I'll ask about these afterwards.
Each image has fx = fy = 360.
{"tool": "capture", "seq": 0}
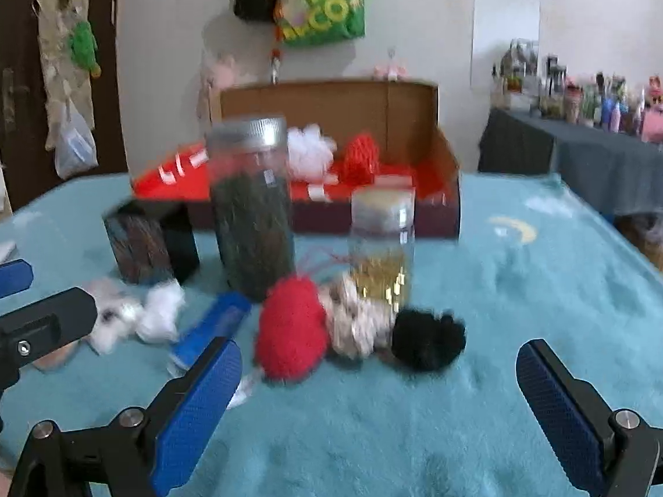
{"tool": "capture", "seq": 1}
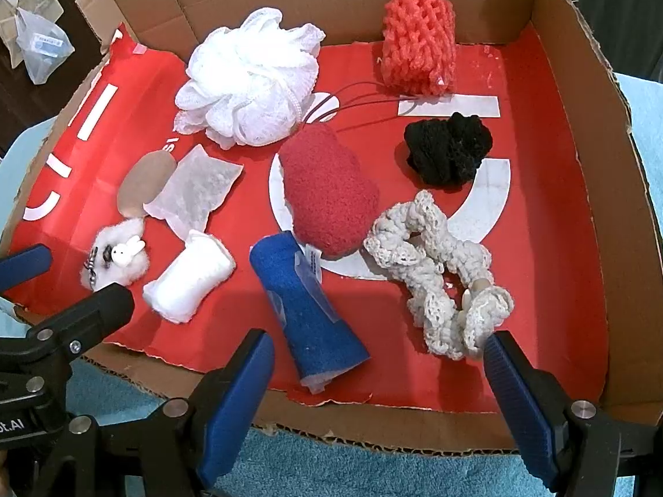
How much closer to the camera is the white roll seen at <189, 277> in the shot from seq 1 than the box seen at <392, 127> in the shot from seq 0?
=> 38.3cm.
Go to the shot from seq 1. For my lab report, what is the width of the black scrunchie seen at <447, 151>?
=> 4.3cm.
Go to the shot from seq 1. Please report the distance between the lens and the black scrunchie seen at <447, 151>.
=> 16.5cm.
